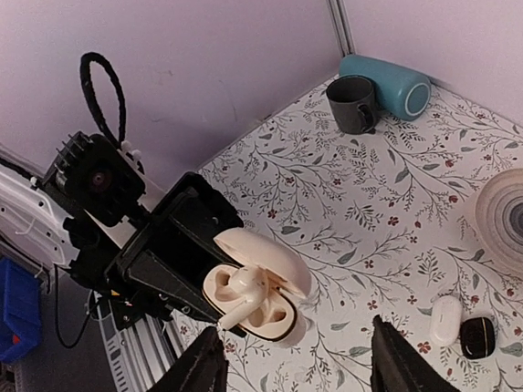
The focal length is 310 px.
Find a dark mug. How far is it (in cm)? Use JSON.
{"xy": [350, 91], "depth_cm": 59.0}
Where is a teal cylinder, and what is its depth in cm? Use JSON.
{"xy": [402, 88], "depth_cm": 51.9}
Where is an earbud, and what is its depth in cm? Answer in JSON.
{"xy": [248, 282], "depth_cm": 12.2}
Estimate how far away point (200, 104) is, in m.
0.682
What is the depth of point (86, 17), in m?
0.438
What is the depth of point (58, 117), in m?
0.500
